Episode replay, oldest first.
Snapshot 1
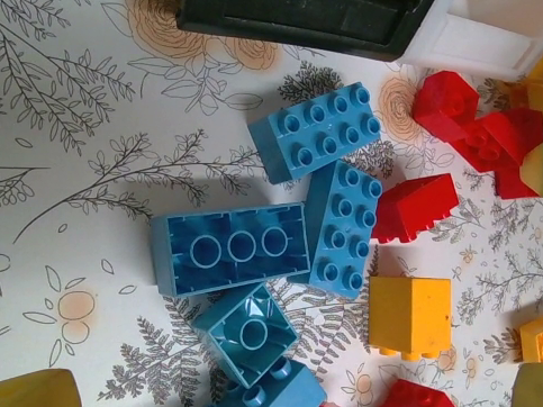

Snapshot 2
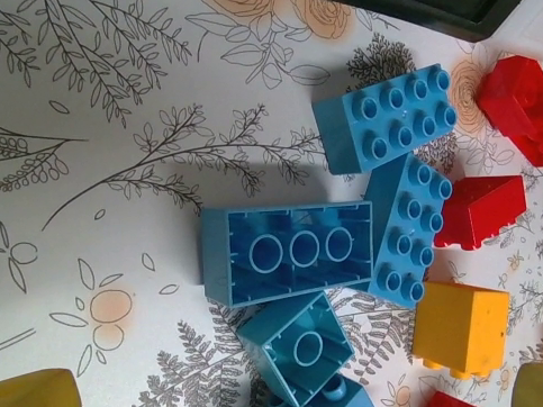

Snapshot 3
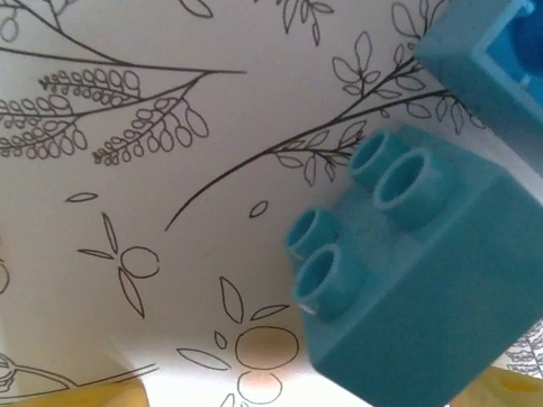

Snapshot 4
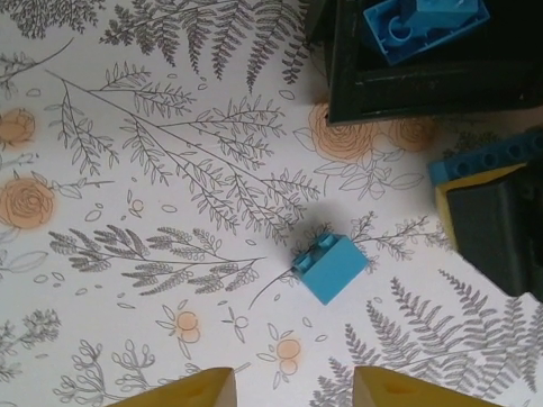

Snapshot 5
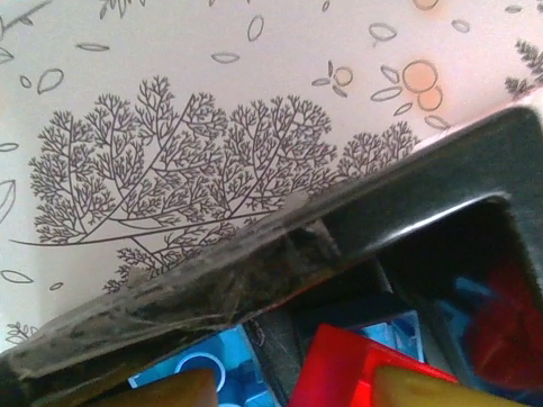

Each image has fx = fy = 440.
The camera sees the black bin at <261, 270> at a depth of 5.6 cm.
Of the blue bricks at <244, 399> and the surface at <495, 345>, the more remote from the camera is the blue bricks at <244, 399>.
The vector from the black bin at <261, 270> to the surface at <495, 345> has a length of 5.9 cm.
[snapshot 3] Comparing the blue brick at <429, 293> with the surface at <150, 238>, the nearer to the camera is the blue brick at <429, 293>.
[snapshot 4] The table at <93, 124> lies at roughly 23.7 cm from the camera.
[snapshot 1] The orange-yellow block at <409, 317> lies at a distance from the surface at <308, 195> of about 8.1 cm.
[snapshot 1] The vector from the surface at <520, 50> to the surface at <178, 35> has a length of 21.4 cm.
